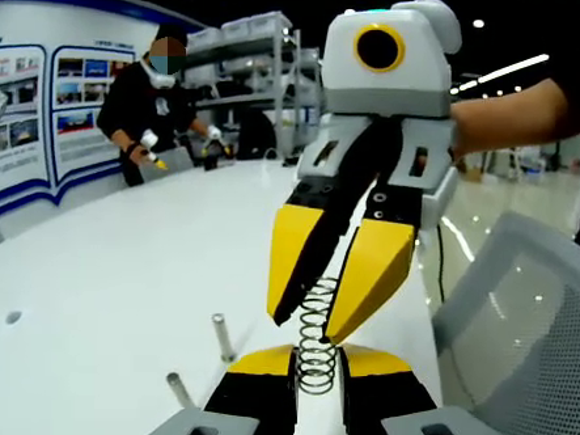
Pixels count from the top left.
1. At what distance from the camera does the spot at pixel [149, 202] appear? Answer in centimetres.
Close to 90.0 centimetres.
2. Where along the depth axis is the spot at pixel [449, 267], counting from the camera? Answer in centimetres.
The spot at pixel [449, 267] sits about 180.1 centimetres away.
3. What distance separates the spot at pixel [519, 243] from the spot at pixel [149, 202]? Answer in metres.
Roughly 1.008 metres.
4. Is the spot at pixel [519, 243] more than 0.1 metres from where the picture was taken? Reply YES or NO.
YES.
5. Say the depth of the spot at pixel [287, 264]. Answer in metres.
Looks like 0.104 metres.
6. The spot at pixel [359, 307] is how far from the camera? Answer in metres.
I'd say 0.086 metres.
